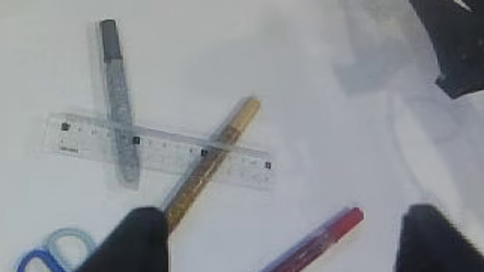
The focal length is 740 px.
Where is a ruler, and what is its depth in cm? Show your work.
Pixel: (75, 136)
Opposite edges: (45, 130), (274, 170)
Apparent size = sqrt((274 - 45)^2 + (170 - 130)^2) = 232 px
Actual size: about 16.9 cm
Depth = focal length * actual size / apparent size = 740 * 16.9 / 232 = 53.9 cm
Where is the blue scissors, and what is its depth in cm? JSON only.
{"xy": [51, 256], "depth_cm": 48.7}
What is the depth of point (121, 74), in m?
0.547
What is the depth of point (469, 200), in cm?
62.0
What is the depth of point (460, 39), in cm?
49.9
